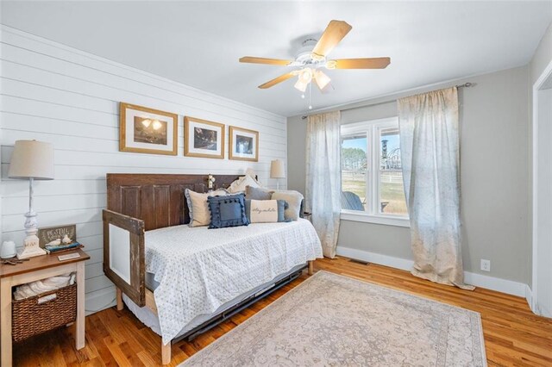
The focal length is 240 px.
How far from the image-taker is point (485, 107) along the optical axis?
2.72 metres

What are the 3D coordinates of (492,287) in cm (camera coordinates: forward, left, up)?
(271, -248, -119)

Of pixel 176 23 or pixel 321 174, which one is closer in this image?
pixel 176 23

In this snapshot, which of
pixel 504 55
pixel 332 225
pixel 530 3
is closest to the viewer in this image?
pixel 530 3

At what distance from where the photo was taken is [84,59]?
2219mm

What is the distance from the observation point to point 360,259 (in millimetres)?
3680

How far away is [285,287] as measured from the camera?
2.81 m

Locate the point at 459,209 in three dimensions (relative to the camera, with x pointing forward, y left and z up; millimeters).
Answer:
(2854, -2215, -318)

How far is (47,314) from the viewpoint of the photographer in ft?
5.52

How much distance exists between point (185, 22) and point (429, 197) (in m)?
3.24

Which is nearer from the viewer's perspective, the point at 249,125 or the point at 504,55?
the point at 504,55

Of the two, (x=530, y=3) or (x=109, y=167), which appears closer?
(x=530, y=3)

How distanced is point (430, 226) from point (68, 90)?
164 inches

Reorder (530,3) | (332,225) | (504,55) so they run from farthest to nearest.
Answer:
(332,225) → (504,55) → (530,3)

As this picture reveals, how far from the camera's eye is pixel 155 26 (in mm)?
1858

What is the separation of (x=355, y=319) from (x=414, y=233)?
1595mm

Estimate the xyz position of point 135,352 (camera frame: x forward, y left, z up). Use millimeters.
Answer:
(1744, 1035, -1252)

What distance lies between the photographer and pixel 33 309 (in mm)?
1626

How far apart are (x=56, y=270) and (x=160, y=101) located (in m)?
1.94

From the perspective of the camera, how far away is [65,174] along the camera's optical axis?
2.12m

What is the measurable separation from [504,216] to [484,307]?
1036mm

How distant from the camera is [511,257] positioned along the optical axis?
262 centimetres

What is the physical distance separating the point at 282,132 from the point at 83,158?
3141mm
